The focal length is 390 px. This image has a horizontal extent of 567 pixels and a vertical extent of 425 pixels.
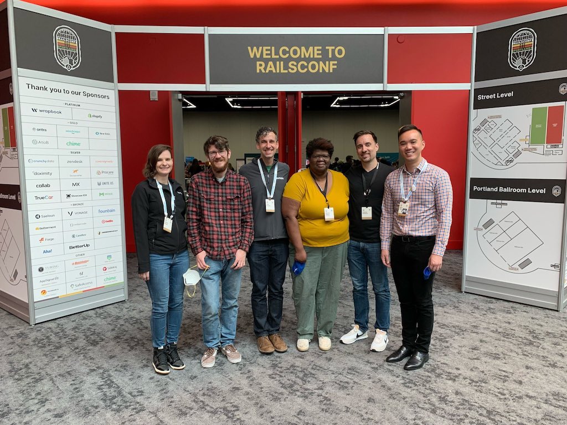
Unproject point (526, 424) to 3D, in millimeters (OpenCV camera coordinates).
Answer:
(1243, 1082, 1977)

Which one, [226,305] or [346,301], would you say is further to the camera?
[346,301]

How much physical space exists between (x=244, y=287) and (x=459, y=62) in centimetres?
432

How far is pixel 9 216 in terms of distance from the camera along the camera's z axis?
3.53 m

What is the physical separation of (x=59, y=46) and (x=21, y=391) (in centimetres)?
281

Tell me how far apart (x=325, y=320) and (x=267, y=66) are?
8.07 ft

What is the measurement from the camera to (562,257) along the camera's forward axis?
11.6 ft

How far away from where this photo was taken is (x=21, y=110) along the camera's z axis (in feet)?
10.6

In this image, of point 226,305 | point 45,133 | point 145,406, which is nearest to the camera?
point 145,406

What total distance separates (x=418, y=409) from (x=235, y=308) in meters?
1.28

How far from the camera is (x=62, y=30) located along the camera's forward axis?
3426mm

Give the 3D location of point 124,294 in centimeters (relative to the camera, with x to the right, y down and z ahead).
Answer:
(-163, 84, 397)

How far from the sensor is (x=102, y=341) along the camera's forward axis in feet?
9.96

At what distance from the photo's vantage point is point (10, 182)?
3.44 metres

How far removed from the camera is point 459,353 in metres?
2.76

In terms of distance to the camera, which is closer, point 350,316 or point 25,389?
point 25,389

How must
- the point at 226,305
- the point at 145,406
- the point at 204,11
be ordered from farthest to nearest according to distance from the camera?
the point at 204,11 > the point at 226,305 > the point at 145,406

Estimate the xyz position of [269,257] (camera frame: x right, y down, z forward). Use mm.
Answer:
(-95, 314, 2723)

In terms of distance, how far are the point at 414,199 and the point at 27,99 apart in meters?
3.21

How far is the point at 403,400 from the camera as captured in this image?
2191 millimetres

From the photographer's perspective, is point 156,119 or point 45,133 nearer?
point 45,133

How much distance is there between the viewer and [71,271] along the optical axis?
358 cm

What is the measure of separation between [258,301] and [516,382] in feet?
5.59
